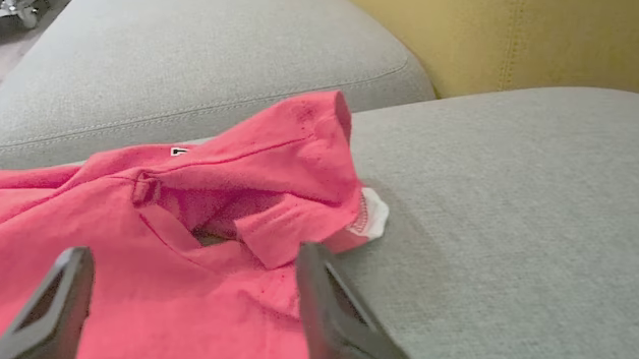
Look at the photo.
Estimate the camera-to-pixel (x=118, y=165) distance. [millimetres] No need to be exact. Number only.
247

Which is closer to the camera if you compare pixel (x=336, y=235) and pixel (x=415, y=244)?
pixel (x=336, y=235)

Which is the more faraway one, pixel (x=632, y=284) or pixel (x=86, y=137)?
pixel (x=86, y=137)

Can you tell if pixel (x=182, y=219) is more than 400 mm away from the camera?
nope

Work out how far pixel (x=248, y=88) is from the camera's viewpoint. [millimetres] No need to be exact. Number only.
547

